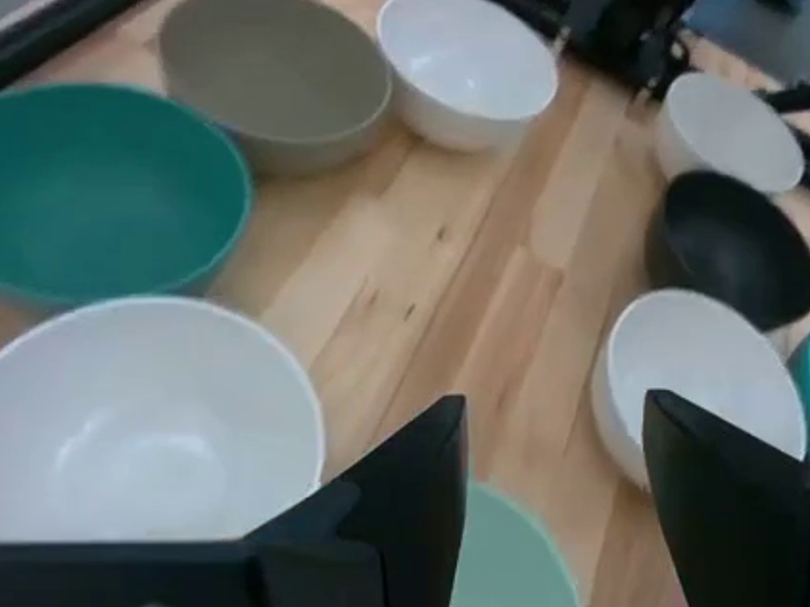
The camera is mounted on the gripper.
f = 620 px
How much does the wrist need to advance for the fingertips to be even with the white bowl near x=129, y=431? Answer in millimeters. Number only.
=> 181
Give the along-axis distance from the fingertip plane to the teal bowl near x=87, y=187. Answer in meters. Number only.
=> 0.281
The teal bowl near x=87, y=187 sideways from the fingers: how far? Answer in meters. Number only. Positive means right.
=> -0.260
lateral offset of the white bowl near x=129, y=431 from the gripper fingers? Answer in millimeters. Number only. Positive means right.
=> -200
